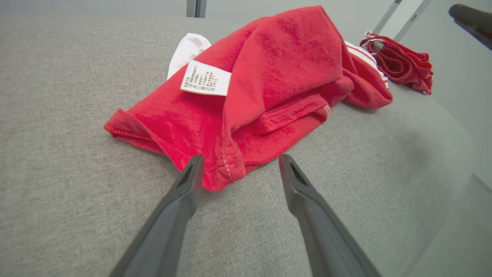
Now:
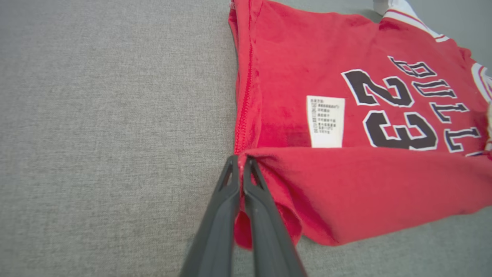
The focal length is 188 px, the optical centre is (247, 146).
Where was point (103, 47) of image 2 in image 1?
out of view
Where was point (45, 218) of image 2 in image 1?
out of view
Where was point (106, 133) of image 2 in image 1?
out of view
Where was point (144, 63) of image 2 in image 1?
out of view
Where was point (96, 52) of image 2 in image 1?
out of view
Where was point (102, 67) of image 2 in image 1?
out of view
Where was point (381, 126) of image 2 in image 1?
moved
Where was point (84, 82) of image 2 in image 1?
out of view
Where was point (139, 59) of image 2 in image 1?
out of view
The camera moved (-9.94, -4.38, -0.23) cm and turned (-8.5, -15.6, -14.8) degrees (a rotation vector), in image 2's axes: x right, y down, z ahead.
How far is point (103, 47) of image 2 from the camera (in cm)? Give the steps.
Match in image 1: out of view, so can't triangulate
Depth ≈ 16.4 cm
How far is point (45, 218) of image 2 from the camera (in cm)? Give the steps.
Match in image 1: out of view, so can't triangulate
Depth ≈ 10.4 cm
